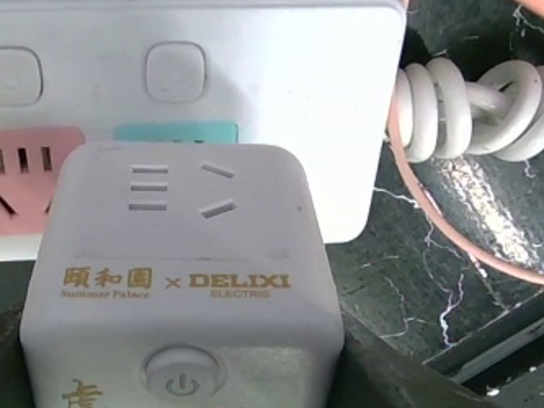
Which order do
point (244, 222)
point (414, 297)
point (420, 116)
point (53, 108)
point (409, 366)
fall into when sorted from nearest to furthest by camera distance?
point (409, 366)
point (244, 222)
point (53, 108)
point (420, 116)
point (414, 297)

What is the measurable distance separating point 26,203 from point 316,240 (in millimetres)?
93

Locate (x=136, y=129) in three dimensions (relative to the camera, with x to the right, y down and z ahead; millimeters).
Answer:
(-37, -20, 169)

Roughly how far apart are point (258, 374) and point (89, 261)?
0.117 ft

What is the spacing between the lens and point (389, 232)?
25.0cm

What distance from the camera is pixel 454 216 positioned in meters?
0.253

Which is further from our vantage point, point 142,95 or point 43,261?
point 142,95

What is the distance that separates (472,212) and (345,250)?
0.166ft

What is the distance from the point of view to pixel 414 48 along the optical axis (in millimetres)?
209

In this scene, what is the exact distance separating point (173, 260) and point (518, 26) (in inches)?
6.07

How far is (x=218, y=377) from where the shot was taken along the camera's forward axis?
0.109 meters

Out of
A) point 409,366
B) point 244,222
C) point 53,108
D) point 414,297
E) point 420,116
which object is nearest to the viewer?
point 409,366

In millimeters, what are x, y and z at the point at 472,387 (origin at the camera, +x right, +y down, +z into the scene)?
(97, 89, 320)

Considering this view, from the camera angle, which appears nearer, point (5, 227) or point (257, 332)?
point (257, 332)

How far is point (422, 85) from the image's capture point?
0.193 metres

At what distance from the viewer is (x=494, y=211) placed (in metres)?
0.256

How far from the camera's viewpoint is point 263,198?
13.0 centimetres

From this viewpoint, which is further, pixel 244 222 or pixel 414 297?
pixel 414 297

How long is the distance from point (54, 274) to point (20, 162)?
0.071 metres

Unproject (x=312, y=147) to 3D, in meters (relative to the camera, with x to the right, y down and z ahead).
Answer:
(0.011, -0.016, 0.185)

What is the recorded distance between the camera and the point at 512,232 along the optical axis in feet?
0.868

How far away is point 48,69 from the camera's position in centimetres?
15.5

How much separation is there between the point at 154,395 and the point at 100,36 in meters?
0.090
